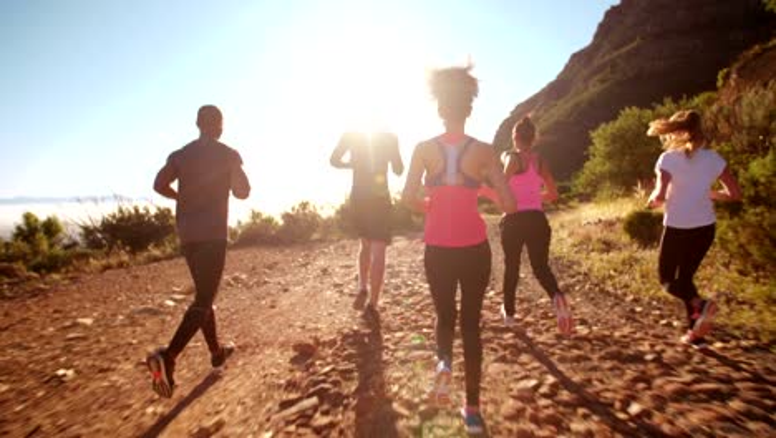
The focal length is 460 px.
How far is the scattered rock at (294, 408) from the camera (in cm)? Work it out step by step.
Opposite edges: (274, 418), (318, 398)
Physical size ≈ 32.8 cm
Apparent size = √((318 - 274)² + (418 - 398)²) = 48 px
Depth = focal length · physical size / apparent size = 460 · 32.8 / 48 = 314.3 cm
